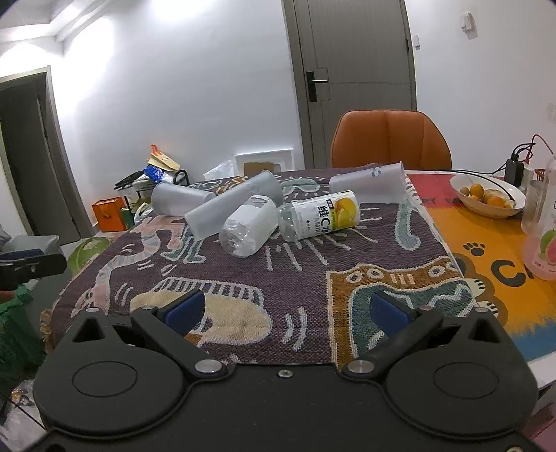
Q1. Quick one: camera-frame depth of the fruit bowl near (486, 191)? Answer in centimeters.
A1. 45.5

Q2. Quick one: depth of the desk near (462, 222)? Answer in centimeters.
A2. 41.5

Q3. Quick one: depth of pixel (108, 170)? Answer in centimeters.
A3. 210.0

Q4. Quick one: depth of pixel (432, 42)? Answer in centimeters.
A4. 104.1

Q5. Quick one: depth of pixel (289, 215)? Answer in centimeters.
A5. 39.8

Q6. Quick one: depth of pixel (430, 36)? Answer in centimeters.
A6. 103.1

